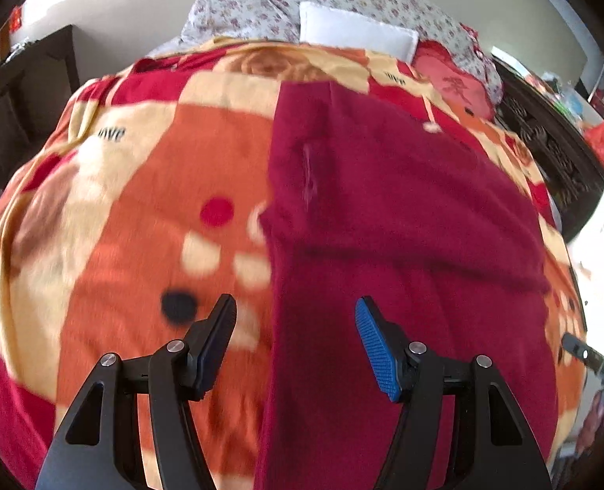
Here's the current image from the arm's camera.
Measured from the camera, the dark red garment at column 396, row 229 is 18.2 cm away.
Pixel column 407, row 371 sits 6.7 cm from the camera.
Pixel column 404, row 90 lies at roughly 37.7 cm from the camera.
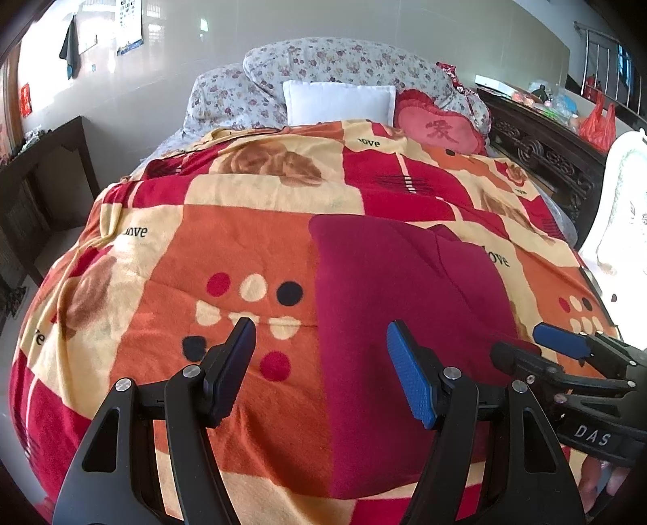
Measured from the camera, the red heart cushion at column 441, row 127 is 75.8 cm away.
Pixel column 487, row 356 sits 14.7 cm from the camera.
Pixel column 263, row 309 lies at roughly 24.8 cm from the camera.
